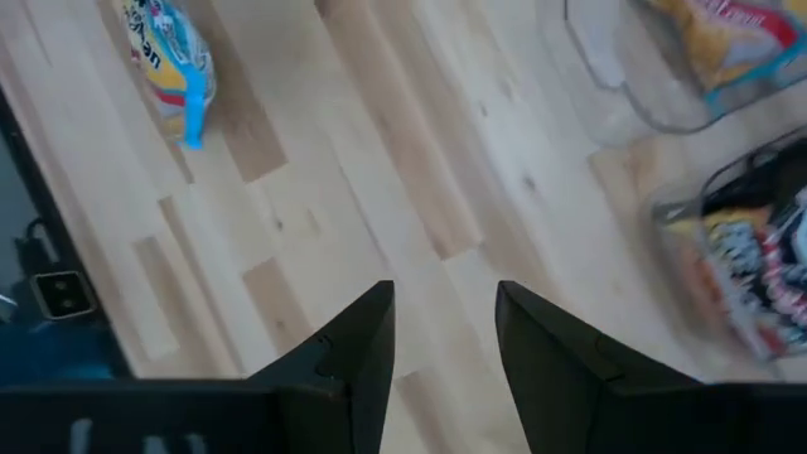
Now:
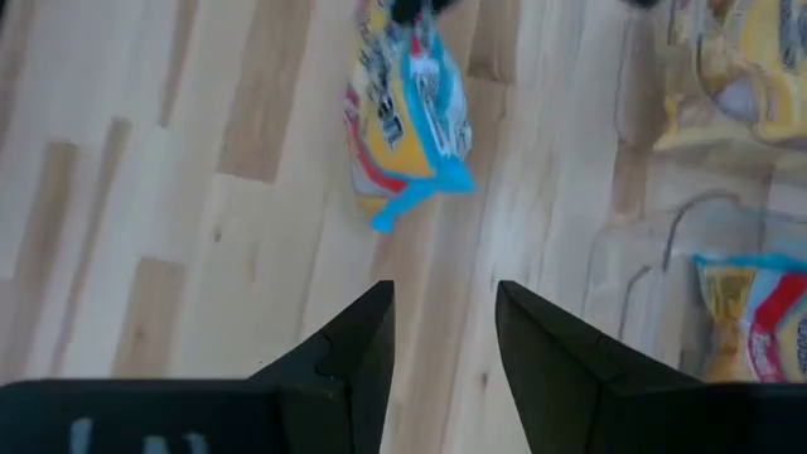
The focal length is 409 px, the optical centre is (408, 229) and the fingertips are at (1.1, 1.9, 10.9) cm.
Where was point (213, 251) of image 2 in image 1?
[284, 236]
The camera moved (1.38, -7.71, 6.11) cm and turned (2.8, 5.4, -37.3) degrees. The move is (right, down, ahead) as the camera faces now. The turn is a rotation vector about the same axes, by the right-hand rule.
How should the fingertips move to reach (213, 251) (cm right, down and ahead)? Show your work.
Match in image 1: (284, 236)
Lens distortion: small
Corrected for the turn = (284, 236) rotated by (-2.8, -5.4, 37.3) degrees = (259, 164)
Shift in y = 164 - 251 = -87 px
Pixels from centre = 164 - 229 = -65 px
Depth = (focal length × move down - pixels from centre × move ahead) / shift = (409 × (-7.71) - (-65) × 6.11) / (-87) = (-3153.39 - (-397.15)) / (-87) = -2756.24 / (-87) = 31.7 cm
Right of the camera = (x - centre x) × depth / focal length = (213 - 408) × 31.7 / 409 = -15.1 cm
Down from the camera = (y - centre y) × depth / focal length = (251 - 229) × 31.7 / 409 = 1.7 cm
From the fingertips = (right, down, depth) - fingertips = (-15.1, 1.7, 31.7) - (1.1, 1.9, 10.9) = (-16.2, -0.2, 20.8) cm
Between the fingers? no
